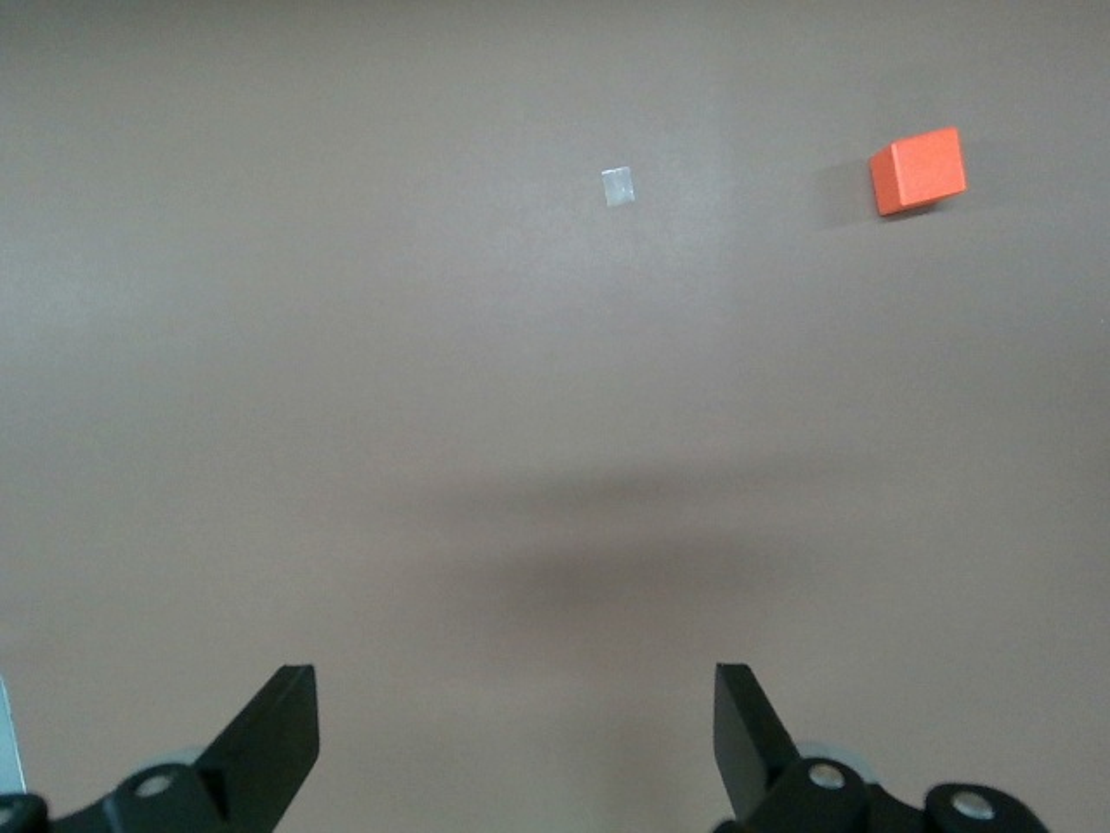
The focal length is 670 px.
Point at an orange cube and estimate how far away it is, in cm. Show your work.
Pixel: (920, 169)
Opposite edges: (910, 138), (926, 204)
Size in the image = sqrt((926 - 910)^2 + (204 - 138)^2) = 68 px
Real size: about 5.1 cm
Distance from the camera = focal length * real size / size in the image = 670 * 5.1 / 68 = 50.2 cm
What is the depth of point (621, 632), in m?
0.637
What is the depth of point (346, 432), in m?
0.634
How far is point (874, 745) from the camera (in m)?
0.630
